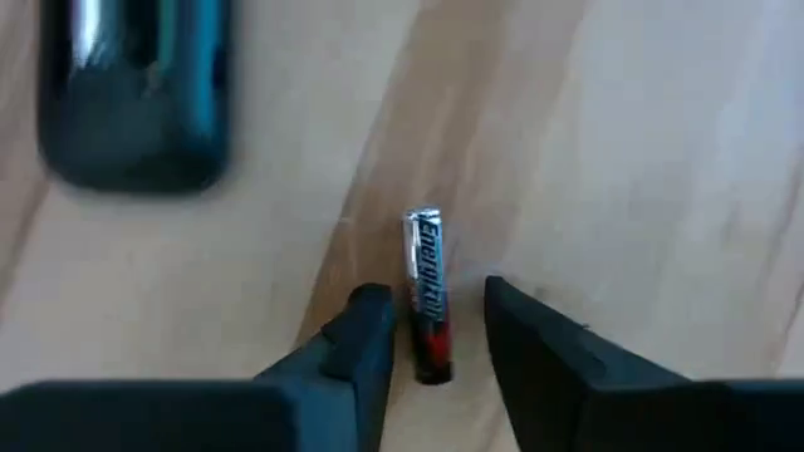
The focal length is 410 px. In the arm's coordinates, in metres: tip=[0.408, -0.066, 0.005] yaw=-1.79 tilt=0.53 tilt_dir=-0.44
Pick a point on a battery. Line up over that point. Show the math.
Battery: at (427, 295)
Going straight down, the gripper lands at: (442, 299)
Error right in the image ~ -0.007 m
Error up in the image ~ 0.000 m
Image right, in the arm's axes = (cos(yaw), sin(yaw)) = (cos(-1.79), sin(-1.79)) = (-0.217, -0.976)
Image up, in the arm's axes = (-sin(yaw), cos(yaw)) = (0.976, -0.217)
Move = error right * image right + error up * image up = -0.007 * (-0.217, -0.976) + 0.000 * (0.976, -0.217) = (0.002, 0.007) m
New position = tip + move = (0.408, -0.066) + (0.002, 0.007) = (0.410, -0.059) m
Length of the move = sqrt(0.002**2 + 0.007**2) = 0.007 m
Lined up before the move (within 0.02 m)? 0.007 < 0.02, so yes
